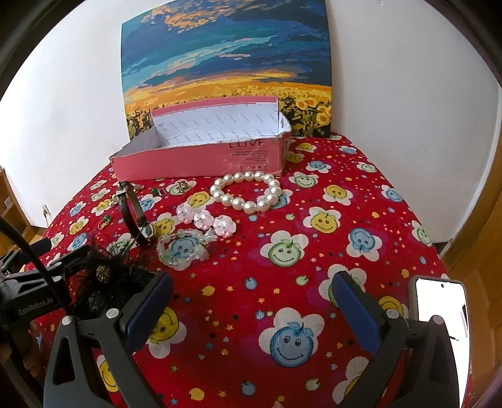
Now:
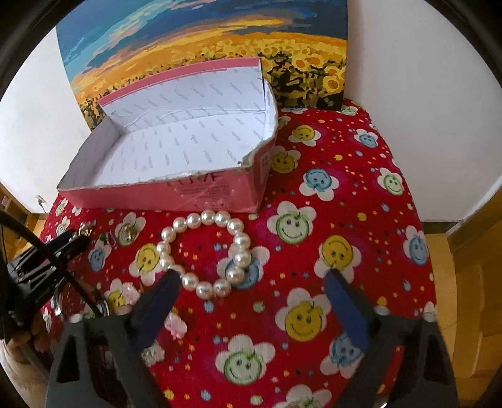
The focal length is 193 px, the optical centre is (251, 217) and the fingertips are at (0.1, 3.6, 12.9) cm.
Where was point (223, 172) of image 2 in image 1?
[265, 140]
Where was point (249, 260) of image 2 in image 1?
[280, 193]
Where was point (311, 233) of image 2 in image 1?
[317, 183]
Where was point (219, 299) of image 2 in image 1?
[261, 213]
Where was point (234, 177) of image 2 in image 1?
[271, 144]
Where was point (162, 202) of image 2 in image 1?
[215, 166]
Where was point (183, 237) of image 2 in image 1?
[230, 187]
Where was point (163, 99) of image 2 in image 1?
[205, 120]
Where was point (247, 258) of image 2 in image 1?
[279, 190]
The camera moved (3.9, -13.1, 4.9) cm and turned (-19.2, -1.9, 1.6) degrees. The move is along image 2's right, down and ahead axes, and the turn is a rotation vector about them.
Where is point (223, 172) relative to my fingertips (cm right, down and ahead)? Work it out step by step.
Match in image 1: (265, 140)
Lens distortion: too large to triangulate
Depth by eye ≈ 12.6 cm
Right of the camera = (x - centre x) × depth / focal length = (223 - 251) × 12.6 / 193 = -1.8 cm
Down from the camera = (y - centre y) × depth / focal length = (172 - 217) × 12.6 / 193 = -2.9 cm
From the fingertips = (right, down, depth) - fingertips = (-1.8, -2.9, 12.6) - (0.1, 3.6, 12.9) = (-1.9, -6.5, -0.3) cm
Between the fingers? no
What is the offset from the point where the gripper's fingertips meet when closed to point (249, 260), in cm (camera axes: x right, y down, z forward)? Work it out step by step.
Match in image 1: (280, 193)
Lens distortion: small
Corrected for the turn = (280, 193) rotated by (19.2, 1.9, -1.6) degrees = (288, 120)
Parallax in y = 120 - 260 = -140 px
Pixels from centre = 120 - 217 = -97 px
Depth = (focal length × move down - pixels from centre × move ahead) / parallax = (193 × (-13.1) - (-97) × 4.9) / (-140) = (-2528.3 - (-475.3)) / (-140) = -2053 / (-140) = 14.7 cm
Right of the camera = (x - centre x) × depth / focal length = (249 - 251) × 14.7 / 193 = -0.2 cm
Down from the camera = (y - centre y) × depth / focal length = (260 - 217) × 14.7 / 193 = 3.3 cm
From the fingertips = (right, down, depth) - fingertips = (-0.2, 3.3, 14.7) - (0.1, 3.6, 12.9) = (-0.3, -0.3, 1.8) cm
Between the fingers? no
